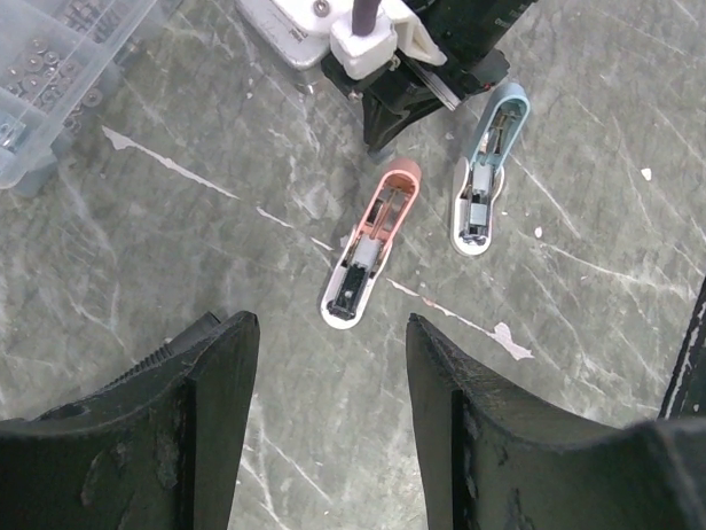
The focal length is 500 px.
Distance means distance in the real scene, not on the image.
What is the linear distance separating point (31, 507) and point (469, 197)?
12.48 inches

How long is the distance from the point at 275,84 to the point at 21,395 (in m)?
0.255

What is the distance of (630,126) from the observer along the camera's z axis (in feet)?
1.271

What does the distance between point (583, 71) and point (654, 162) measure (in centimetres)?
9.0

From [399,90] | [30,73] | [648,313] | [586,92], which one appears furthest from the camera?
[586,92]

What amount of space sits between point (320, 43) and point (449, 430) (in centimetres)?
13.8

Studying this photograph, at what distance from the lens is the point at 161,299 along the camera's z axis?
311 millimetres

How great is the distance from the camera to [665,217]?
378 mm

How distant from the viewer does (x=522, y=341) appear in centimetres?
34.3

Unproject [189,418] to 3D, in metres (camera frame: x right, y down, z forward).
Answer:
(-0.029, 0.027, 0.088)

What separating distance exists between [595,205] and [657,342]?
109 millimetres

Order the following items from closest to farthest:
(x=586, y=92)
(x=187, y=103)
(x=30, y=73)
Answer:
1. (x=30, y=73)
2. (x=187, y=103)
3. (x=586, y=92)

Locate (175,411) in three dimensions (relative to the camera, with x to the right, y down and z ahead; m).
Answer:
(-0.029, 0.024, 0.082)

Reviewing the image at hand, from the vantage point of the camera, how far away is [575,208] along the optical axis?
0.367 m

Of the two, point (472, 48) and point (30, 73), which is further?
point (30, 73)

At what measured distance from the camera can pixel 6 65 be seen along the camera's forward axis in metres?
0.282

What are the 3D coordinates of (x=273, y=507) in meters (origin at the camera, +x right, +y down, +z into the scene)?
(-0.049, 0.148, 0.300)

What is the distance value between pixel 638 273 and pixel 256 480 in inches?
12.05

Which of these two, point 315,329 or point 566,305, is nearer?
point 315,329

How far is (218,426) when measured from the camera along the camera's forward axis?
10.6 cm

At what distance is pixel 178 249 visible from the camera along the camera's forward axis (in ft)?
1.042

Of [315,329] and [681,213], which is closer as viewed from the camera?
[315,329]

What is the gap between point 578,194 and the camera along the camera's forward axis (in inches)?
14.56
